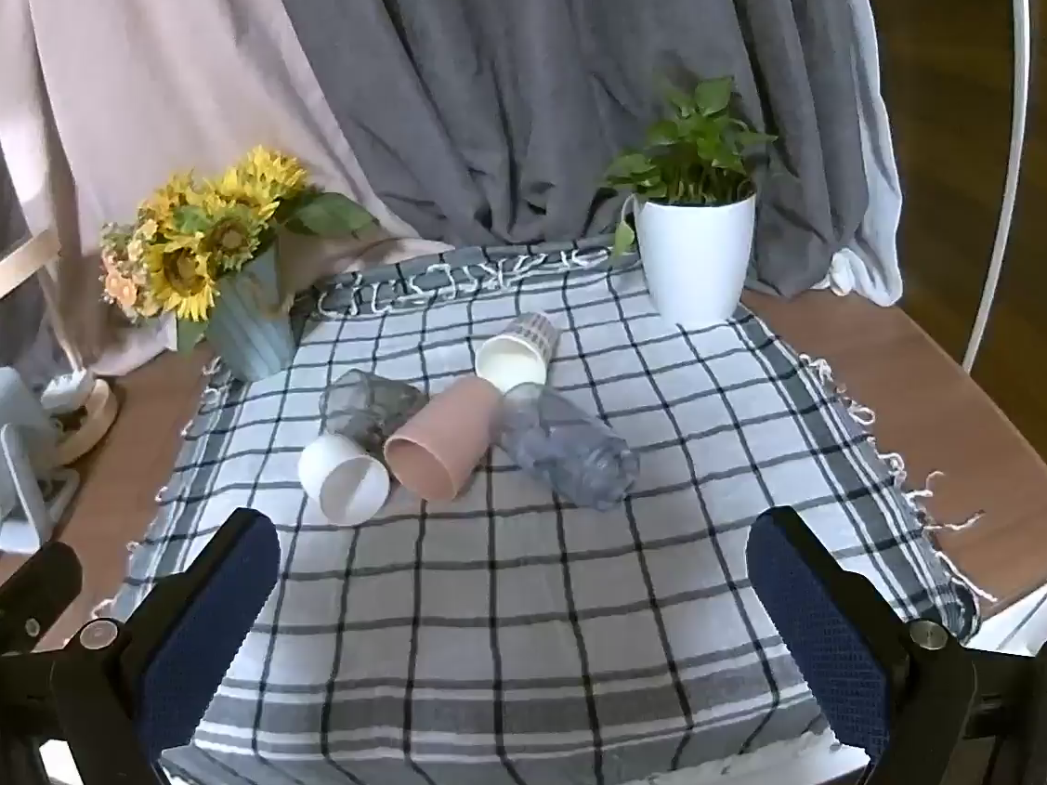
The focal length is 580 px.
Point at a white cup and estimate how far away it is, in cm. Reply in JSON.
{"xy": [343, 477], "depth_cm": 45.4}
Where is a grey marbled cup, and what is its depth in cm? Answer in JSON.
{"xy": [368, 407], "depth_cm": 55.6}
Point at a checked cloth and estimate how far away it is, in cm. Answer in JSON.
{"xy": [503, 590], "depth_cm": 40.2}
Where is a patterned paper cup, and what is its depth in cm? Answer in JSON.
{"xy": [516, 349], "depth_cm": 55.6}
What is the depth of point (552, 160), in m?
0.676
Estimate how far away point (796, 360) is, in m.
0.543
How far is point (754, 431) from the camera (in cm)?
49.0
